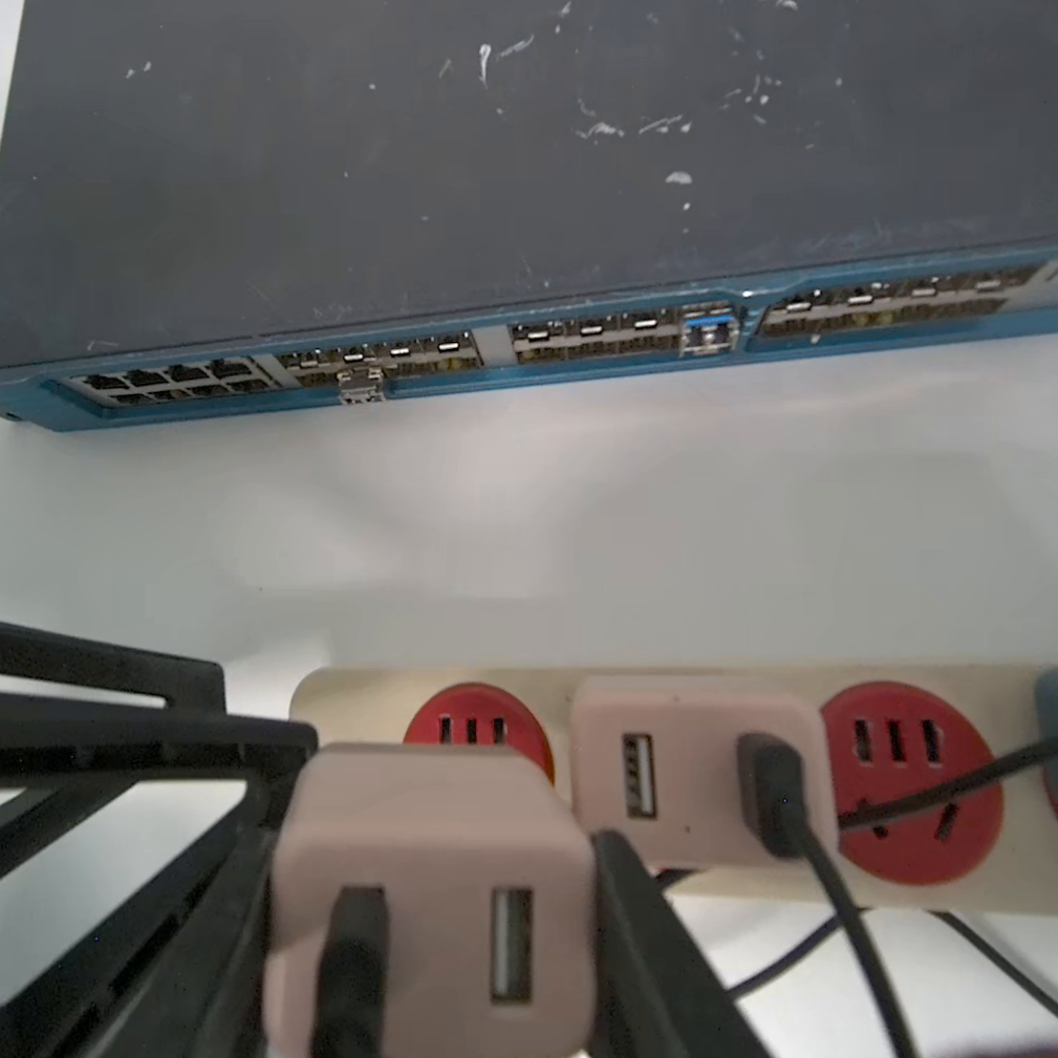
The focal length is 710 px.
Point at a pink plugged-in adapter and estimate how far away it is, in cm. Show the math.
Position in the image: (450, 826)
Endpoints: (271, 905), (595, 905)
Size in pixels = 595 - 271 = 324 px
Real size ~ 3.8 cm
Distance = focal length * real size / size in pixels = 710 * 3.8 / 324 = 8.3 cm
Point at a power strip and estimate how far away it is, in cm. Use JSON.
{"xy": [359, 704], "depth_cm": 17.6}
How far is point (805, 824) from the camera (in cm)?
10.4
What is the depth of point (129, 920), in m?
0.117
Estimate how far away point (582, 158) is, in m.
0.186
